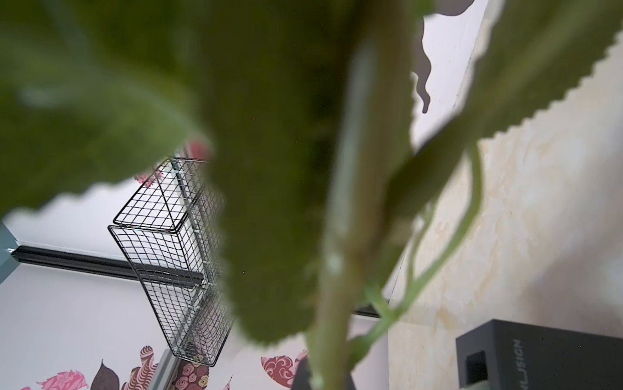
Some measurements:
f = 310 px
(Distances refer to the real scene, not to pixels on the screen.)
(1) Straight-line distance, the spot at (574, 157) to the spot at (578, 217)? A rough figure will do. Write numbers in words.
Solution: Thirty-four millimetres.
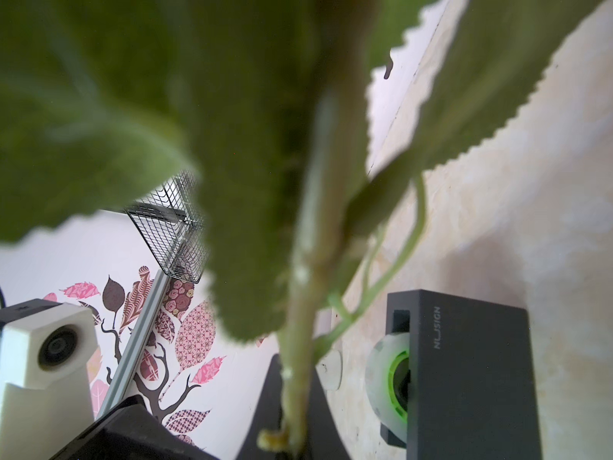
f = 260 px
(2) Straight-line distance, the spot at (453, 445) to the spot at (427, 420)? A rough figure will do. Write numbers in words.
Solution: Fourteen millimetres.
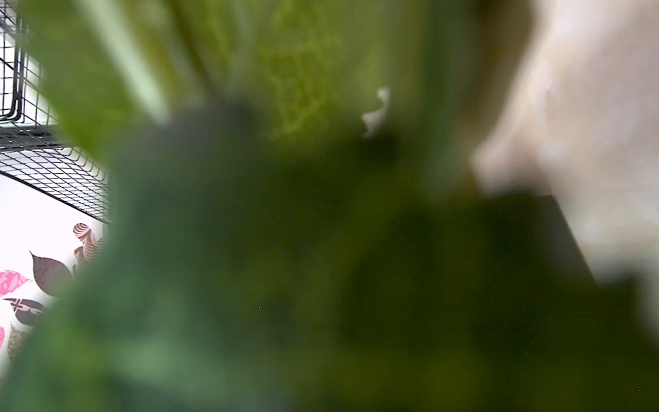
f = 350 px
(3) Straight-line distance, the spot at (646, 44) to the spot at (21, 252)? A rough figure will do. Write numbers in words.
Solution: Eight hundred thirty-five millimetres.
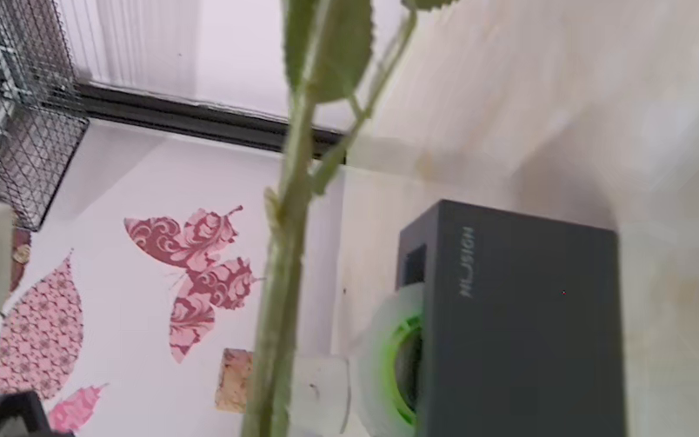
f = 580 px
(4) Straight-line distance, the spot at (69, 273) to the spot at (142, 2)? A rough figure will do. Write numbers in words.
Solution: Three hundred nine millimetres.
